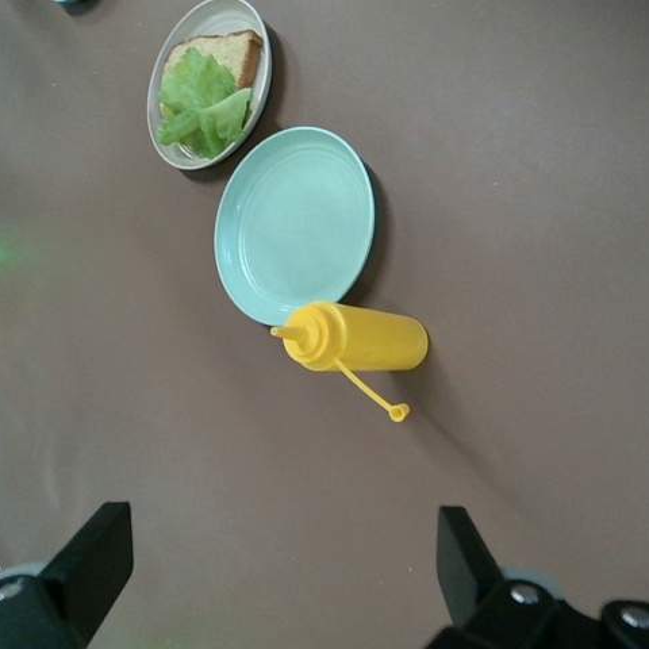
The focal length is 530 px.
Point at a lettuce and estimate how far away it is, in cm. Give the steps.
Location: (204, 104)
Edges: (190, 147), (216, 62)
Span in the image = √((216 − 190)² + (147 − 62)²) = 89 px
Physical span ≈ 9.9 cm
Depth = focal length × physical span ÷ span in the image = 530 × 9.9 ÷ 89 = 59.0 cm
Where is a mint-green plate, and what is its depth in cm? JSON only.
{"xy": [295, 223], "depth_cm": 53.8}
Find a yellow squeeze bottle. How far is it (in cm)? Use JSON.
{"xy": [327, 337], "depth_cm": 34.2}
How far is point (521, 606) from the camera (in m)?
0.10
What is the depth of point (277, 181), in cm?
55.1
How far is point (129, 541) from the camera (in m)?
0.15
